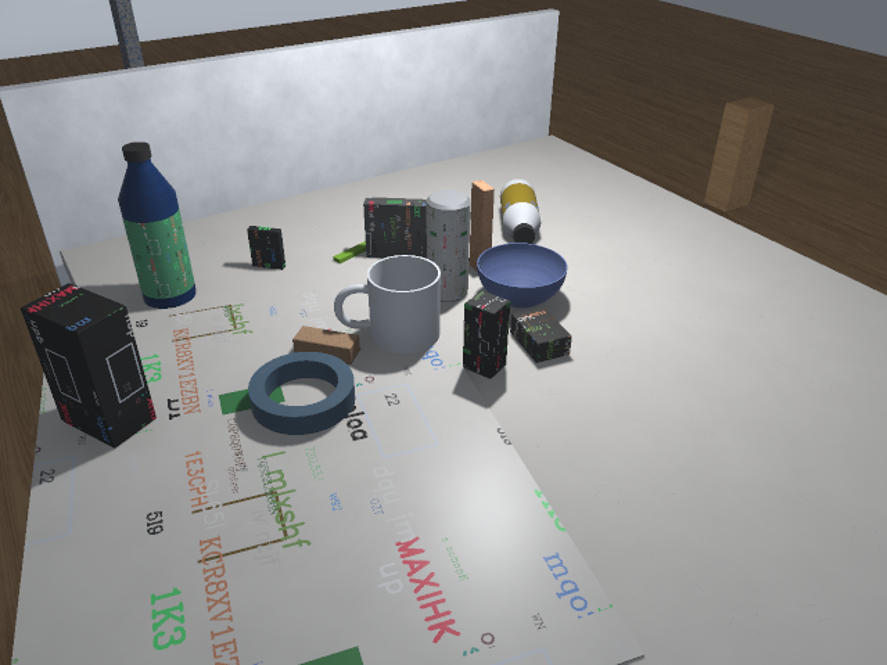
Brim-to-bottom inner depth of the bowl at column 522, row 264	4.7 cm
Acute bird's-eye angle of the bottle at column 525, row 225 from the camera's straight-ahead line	0 degrees
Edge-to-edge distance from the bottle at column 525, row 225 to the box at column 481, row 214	5.5 cm
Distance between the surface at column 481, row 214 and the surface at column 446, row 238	8.6 cm
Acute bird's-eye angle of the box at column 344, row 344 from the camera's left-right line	15 degrees
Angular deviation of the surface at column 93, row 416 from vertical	0 degrees
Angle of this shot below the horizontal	35 degrees
